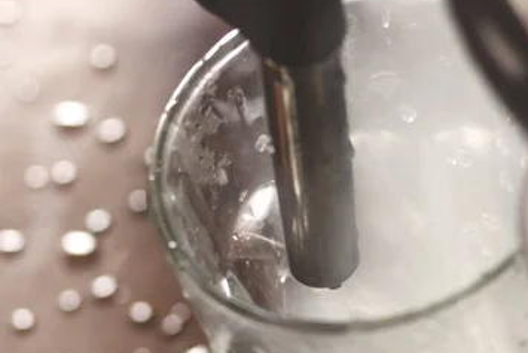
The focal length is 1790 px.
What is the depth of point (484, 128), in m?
0.382
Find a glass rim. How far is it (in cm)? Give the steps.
Location: (197, 264)
Endpoints: (205, 52), (360, 329)
Size in pixels = sqrt((360 - 205)^2 + (329 - 52)^2) = 317 px
True size ≈ 6.1 cm
Depth = focal length * true size / size in pixels = 1790 * 6.1 / 317 = 34.4 cm
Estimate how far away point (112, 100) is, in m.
0.483
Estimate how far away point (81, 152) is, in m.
0.477
